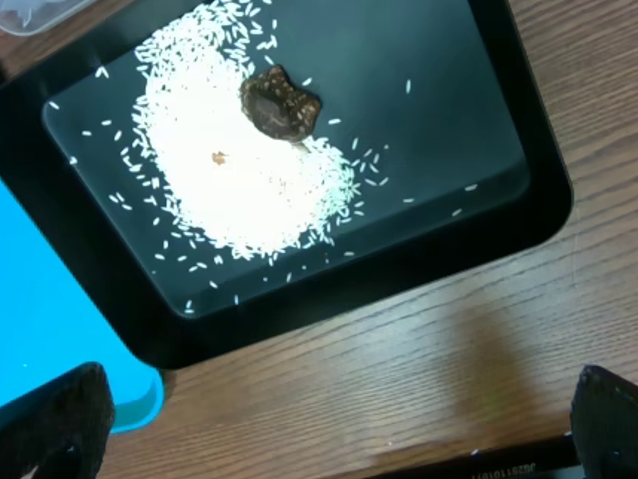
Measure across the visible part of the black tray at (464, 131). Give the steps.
True span ~ 27.2 cm
Edges: (33, 218), (521, 47)
Span in the image = sqrt((521 - 33)**2 + (218 - 47)**2) = 517 px
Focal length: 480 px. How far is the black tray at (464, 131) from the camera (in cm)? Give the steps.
Distance from the camera = focal length * true span / span in the image = 480 * 27.2 / 517 = 25.3 cm
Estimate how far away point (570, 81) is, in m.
0.248
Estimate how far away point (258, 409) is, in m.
0.362
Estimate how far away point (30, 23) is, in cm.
26.0
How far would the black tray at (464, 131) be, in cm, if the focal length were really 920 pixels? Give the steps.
Distance from the camera = focal length * true span / span in the image = 920 * 27.2 / 517 = 48.4 cm
